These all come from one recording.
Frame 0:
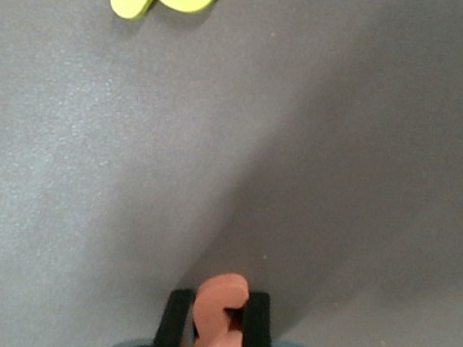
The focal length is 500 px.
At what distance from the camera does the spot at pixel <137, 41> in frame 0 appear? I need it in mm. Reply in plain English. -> Somewhere near 142 millimetres.
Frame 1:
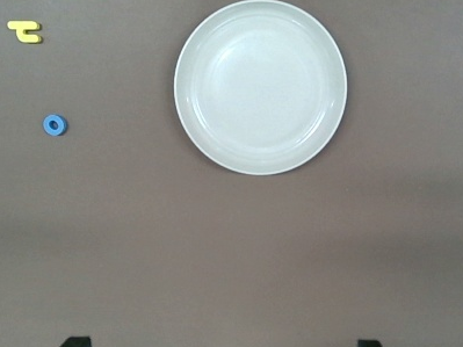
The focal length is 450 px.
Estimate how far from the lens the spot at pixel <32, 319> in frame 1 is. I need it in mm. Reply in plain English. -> Maybe 630 millimetres.
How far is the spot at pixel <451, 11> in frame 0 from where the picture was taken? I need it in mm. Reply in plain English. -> Approximately 138 millimetres.
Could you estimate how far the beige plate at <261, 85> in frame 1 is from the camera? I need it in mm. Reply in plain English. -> I'd say 536 millimetres.
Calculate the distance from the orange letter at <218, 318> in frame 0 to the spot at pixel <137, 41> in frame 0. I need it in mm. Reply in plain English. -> Roughly 86 millimetres.
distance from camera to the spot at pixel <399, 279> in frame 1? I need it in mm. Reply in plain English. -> About 581 millimetres.
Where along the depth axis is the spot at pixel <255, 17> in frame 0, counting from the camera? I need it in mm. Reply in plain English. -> I'd say 140 millimetres.
